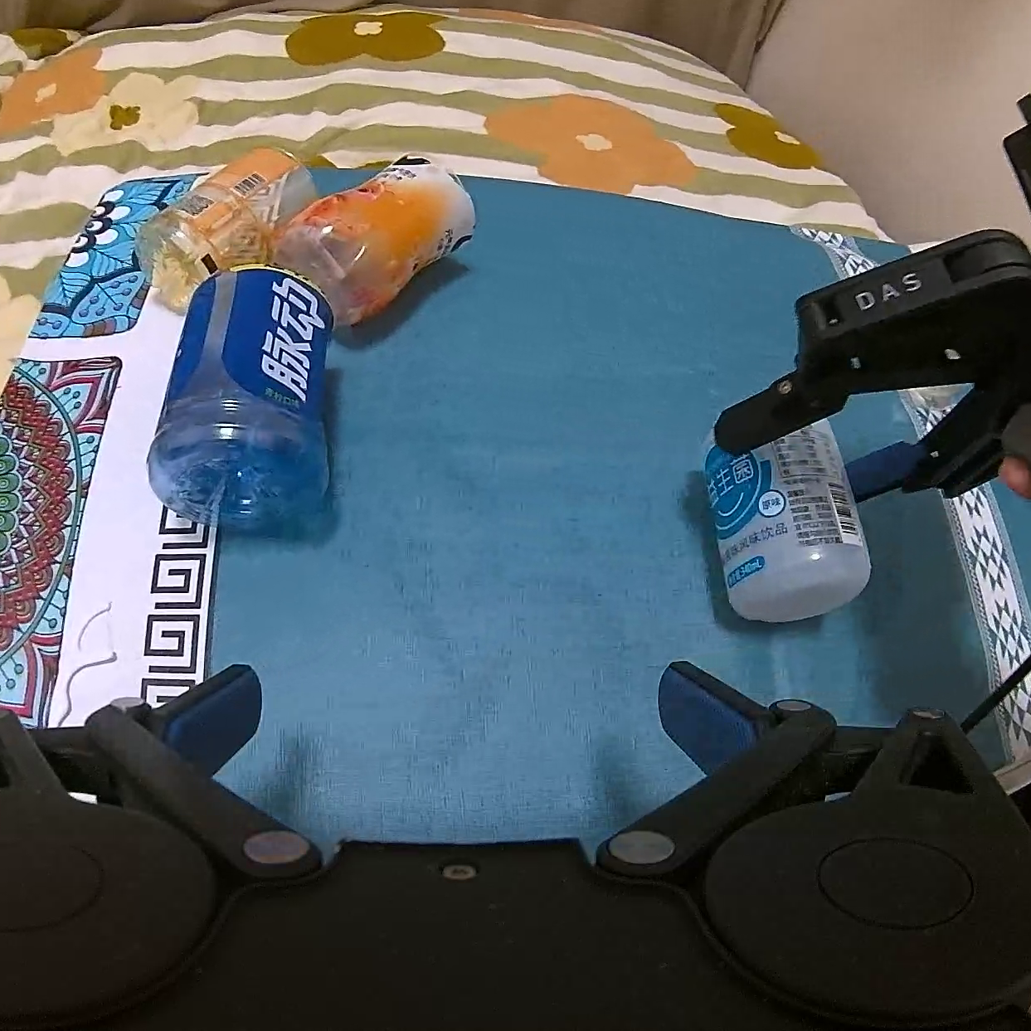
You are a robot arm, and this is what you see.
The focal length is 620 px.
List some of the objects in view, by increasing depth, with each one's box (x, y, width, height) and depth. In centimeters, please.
- blue plastic bottle: [148, 265, 185, 265], 18.5 cm
- clear plastic bottle: [137, 148, 181, 164], 23.3 cm
- clear plastic bottle: [274, 157, 201, 168], 23.5 cm

